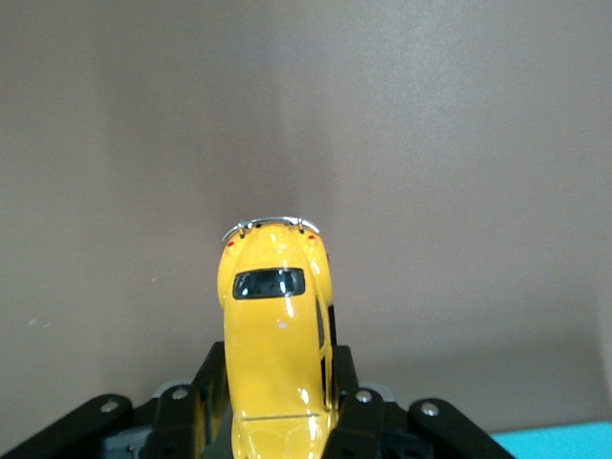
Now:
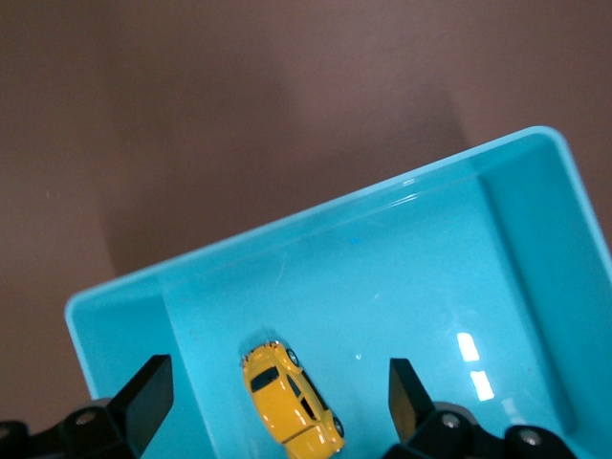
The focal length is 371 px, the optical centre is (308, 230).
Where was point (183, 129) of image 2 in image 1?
hidden
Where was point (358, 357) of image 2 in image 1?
out of view
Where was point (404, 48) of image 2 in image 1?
[562, 243]
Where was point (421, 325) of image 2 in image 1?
out of view
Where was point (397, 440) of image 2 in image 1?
on the gripper
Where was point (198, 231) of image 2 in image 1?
hidden
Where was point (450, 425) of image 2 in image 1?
on the gripper
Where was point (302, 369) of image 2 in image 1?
out of view
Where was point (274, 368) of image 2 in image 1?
out of view
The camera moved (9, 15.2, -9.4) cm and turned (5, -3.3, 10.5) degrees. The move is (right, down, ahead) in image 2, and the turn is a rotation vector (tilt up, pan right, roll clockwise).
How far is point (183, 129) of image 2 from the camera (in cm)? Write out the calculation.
Same point in image 1: hidden, so can't triangulate
Depth by eye ~ 33.8 cm
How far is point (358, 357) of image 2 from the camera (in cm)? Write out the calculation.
Same point in image 1: out of view, so can't triangulate
Depth by eye ~ 31.7 cm
